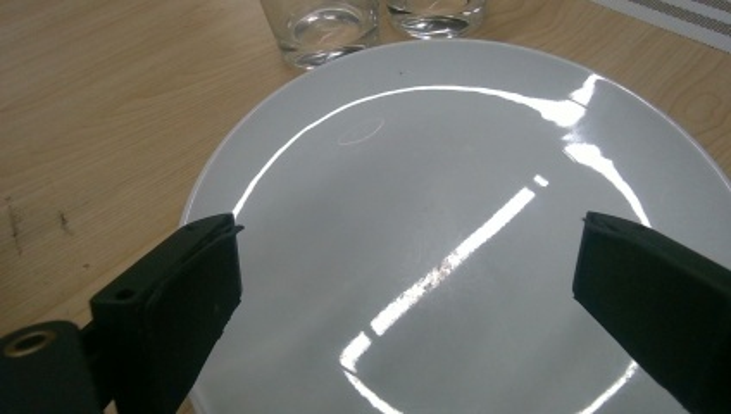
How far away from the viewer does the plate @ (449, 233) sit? approximately 15 cm
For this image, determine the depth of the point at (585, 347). approximately 12 cm
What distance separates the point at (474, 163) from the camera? approximately 17 cm
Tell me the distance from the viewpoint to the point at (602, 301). approximately 9 cm
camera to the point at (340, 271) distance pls approximately 14 cm
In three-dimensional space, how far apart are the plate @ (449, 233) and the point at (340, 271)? approximately 5 cm
